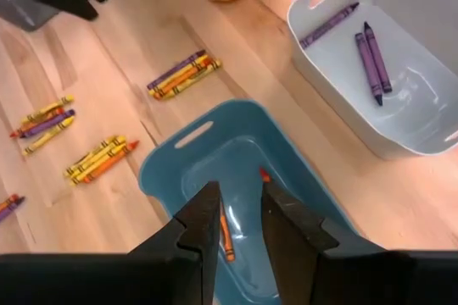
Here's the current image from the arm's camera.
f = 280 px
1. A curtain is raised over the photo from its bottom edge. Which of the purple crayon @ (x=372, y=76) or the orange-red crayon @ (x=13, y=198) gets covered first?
The orange-red crayon
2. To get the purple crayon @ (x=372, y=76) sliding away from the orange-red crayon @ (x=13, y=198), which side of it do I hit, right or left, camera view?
Left
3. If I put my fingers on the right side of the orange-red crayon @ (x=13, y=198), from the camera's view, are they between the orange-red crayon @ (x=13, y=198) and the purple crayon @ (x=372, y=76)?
Yes
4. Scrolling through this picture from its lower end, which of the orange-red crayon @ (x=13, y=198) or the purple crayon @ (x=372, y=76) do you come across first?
The orange-red crayon
